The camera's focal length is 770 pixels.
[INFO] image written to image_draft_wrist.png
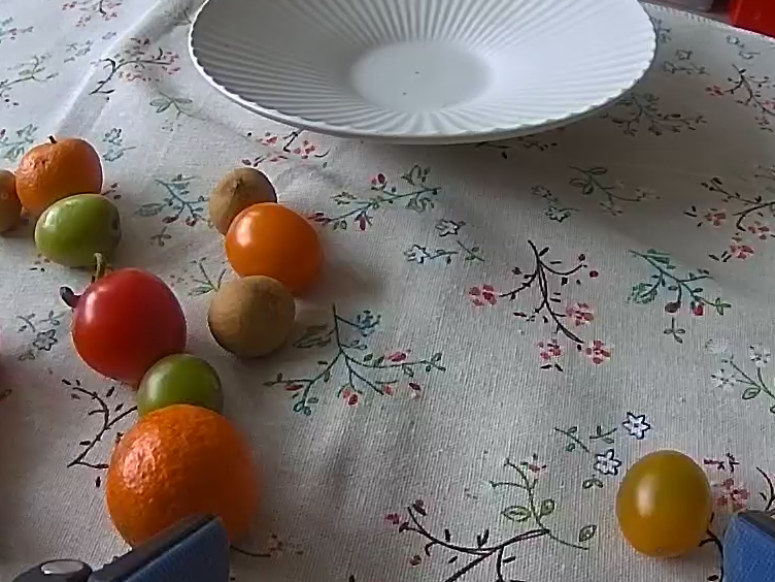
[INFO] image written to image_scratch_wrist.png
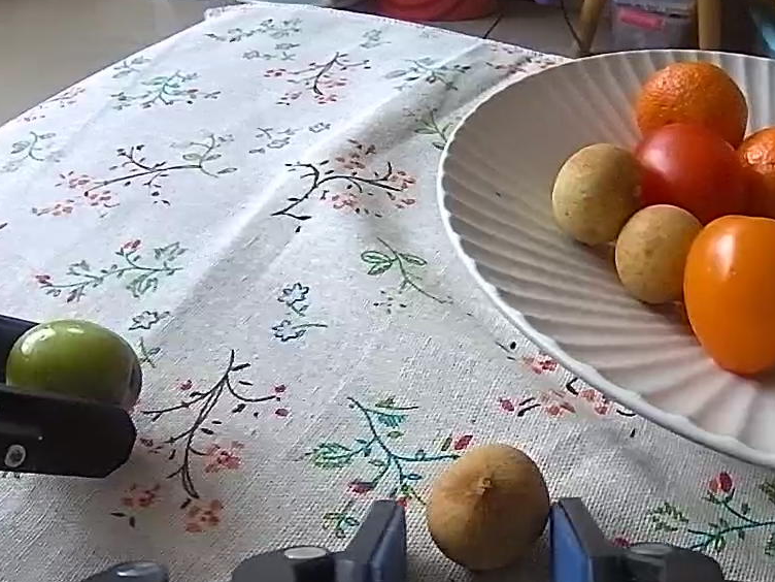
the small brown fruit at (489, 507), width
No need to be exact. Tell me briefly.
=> I'd estimate 3 centimetres.
